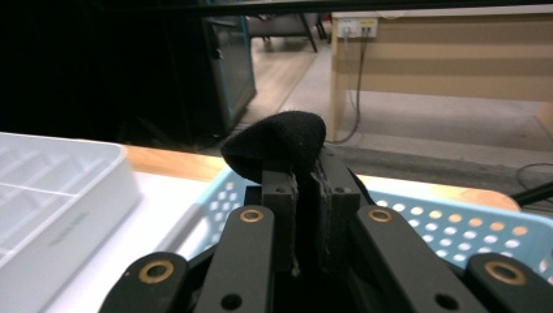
Quick sanity check: the black cloth located at (277, 144) more than 20 centimeters out from the camera? no
Compute the norm of the vector from the black cloth located at (277, 144) to the spot at pixel (210, 50). (Unit: cm) Just the number. 141.7
Of the spot at pixel (322, 236) and the spot at pixel (427, 238), which is a longer way from the camera? spot at pixel (427, 238)
i need the depth for the spot at pixel (86, 38)
(Unit: cm) Just the number. 124.5
What distance is the spot at pixel (22, 223) from the camera at in cm? Just the number. 35.2
How far apart, point to point, are the spot at pixel (22, 223) and the spot at pixel (464, 86) in cm? Just the number. 153.5
